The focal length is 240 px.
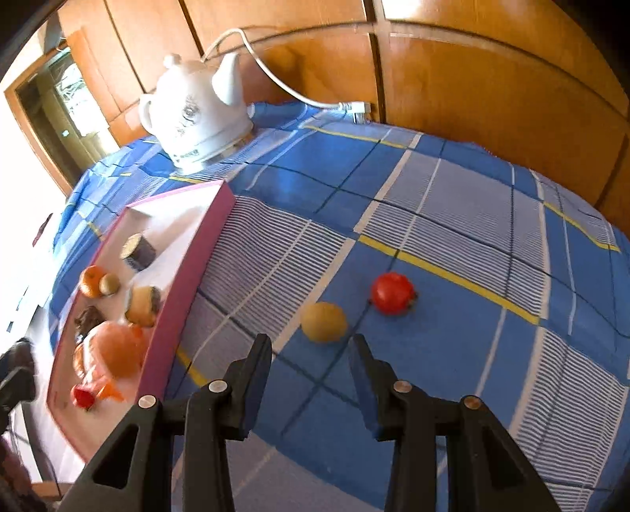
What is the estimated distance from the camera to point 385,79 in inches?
10.86

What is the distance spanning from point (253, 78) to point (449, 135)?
14.46 inches

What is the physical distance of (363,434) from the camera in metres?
0.110

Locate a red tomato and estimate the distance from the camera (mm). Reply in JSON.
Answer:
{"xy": [392, 293], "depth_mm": 142}

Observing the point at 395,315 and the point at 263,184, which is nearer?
the point at 395,315

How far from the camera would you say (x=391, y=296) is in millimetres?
142

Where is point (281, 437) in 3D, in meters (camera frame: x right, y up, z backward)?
(-0.019, -0.107, -0.114)

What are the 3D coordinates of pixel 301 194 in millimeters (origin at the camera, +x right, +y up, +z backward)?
(-13, 60, -232)

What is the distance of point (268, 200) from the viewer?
23.4 centimetres

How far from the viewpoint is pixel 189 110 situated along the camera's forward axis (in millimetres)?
255

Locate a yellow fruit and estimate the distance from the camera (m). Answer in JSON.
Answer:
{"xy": [323, 322], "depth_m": 0.139}

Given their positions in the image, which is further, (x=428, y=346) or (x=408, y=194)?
(x=408, y=194)

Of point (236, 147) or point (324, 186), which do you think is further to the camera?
point (236, 147)

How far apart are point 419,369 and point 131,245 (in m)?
0.281

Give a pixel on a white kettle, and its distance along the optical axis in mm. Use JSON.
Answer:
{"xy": [196, 118], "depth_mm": 266}

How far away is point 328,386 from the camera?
0.431 feet

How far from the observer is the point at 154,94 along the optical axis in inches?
10.86

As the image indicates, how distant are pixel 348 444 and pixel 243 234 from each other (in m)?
0.185

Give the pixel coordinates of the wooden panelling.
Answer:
(493, 98)

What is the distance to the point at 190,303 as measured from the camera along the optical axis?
0.173 m

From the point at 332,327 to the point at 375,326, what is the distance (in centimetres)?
3.1
